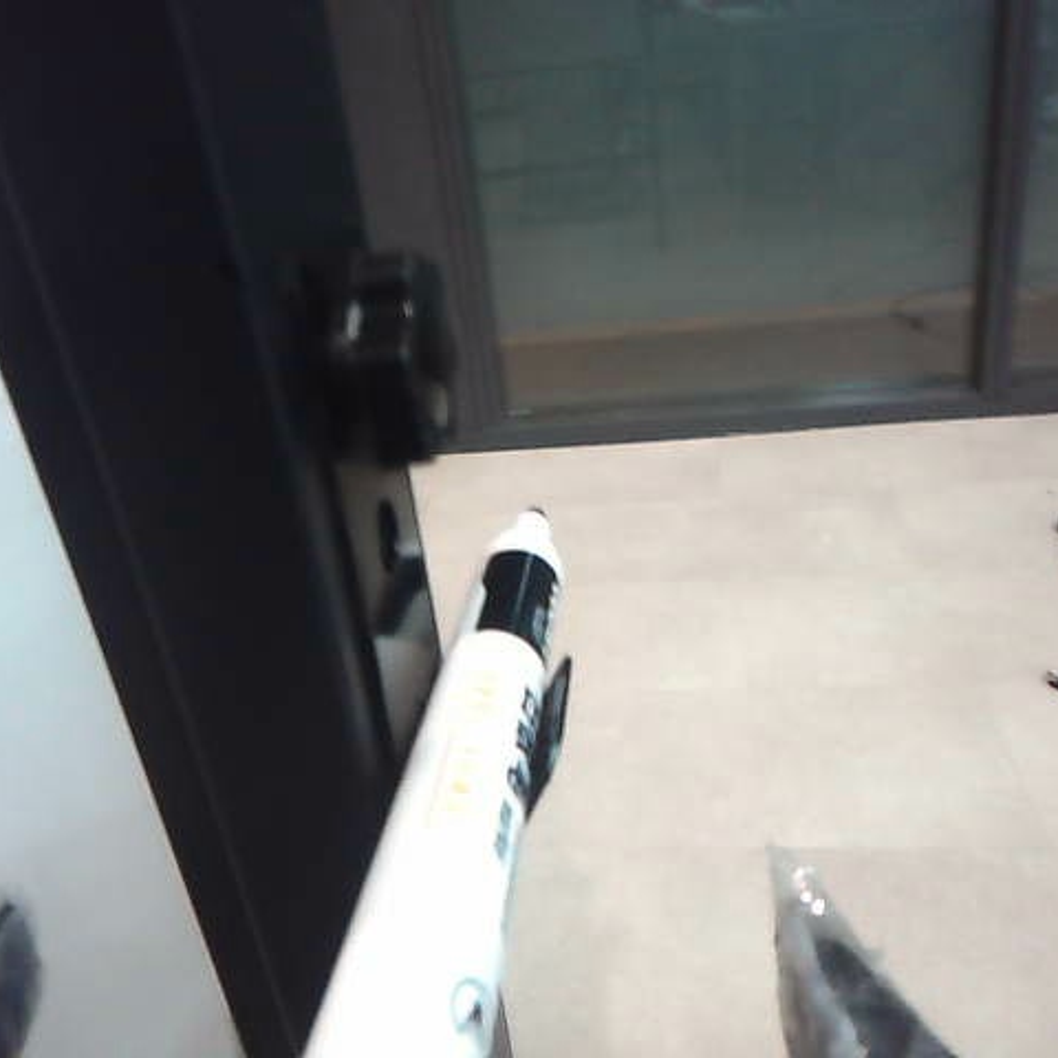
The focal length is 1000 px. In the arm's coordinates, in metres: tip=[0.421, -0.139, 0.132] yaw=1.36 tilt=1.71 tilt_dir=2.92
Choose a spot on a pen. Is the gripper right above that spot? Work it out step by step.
Pen: pixel (488, 706)
Going straight down, the gripper lands at: (401, 915)
Offset right in the picture ≈ 0.008 m
Offset up in the picture ≈ 0.031 m
Picture right, in the arm's axes = (cos(yaw), sin(yaw)) = (cos(1.36), sin(1.36)) = (0.209, 0.978)
Picture up, in the arm's axes = (-sin(yaw), cos(yaw)) = (-0.978, 0.209)
Move = offset right × picture right + offset up × picture up = 0.008 × (0.209, 0.978) + 0.031 × (-0.978, 0.209) = (-0.029, 0.014) m
Target = tip + move = (0.421, -0.139) + (-0.029, 0.014) = (0.392, -0.125) m
Length of the move = √((-0.029)² + 0.014²) = 0.032 m
Lined up (within 0.02 m)? 0.032 ≥ 0.02, so no
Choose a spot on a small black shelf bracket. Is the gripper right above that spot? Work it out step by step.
Small black shelf bracket: pixel (549, 710)
Going straight down, the gripper lands at: (401, 915)
Offset right in the picture ≈ 0.015 m
Offset up in the picture ≈ 0.036 m
Picture right, in the arm's axes = (cos(yaw), sin(yaw)) = (cos(1.36), sin(1.36)) = (0.209, 0.978)
Picture up, in the arm's axes = (-sin(yaw), cos(yaw)) = (-0.978, 0.209)
Move = offset right × picture right + offset up × picture up = 0.015 × (0.209, 0.978) + 0.036 × (-0.978, 0.209) = (-0.032, 0.022) m
Target = tip + move = (0.421, -0.139) + (-0.032, 0.022) = (0.389, -0.117) m
Length of the move = √((-0.032)² + 0.022²) = 0.039 m
Lined up (within 0.02 m)? 0.039 ≥ 0.02, so no
